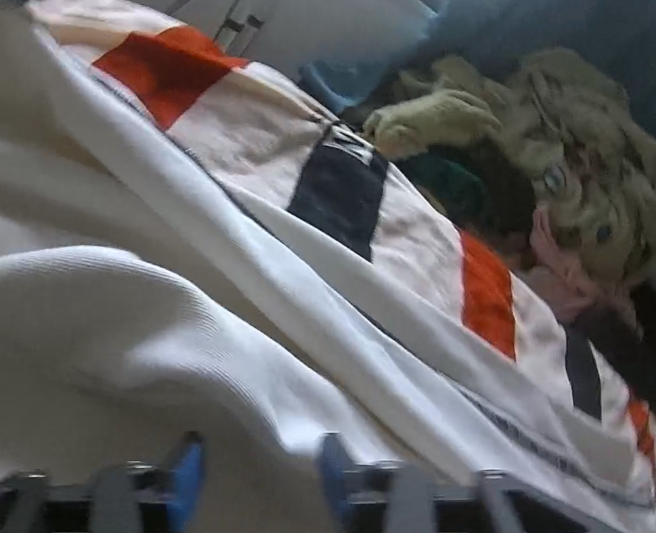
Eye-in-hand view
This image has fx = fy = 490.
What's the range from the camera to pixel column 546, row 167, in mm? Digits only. 1214
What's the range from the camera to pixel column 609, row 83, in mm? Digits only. 1254
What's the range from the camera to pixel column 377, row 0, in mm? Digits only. 1322
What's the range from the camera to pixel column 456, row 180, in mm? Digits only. 1126
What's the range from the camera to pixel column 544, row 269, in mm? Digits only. 1187
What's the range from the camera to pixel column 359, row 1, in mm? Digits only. 1322
